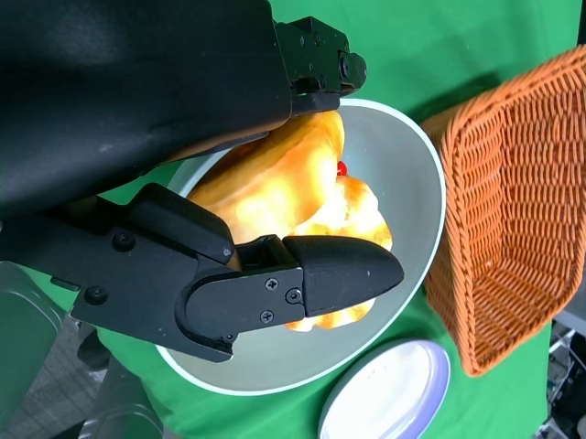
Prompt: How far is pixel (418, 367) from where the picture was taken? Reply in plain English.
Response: Roughly 0.459 metres.

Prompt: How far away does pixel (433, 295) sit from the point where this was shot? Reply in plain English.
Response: The camera is 0.404 metres from pixel (433, 295).

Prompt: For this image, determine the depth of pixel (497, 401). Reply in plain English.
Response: Pixel (497, 401) sits about 0.613 metres away.

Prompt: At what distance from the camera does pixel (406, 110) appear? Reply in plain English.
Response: 0.330 metres or so.

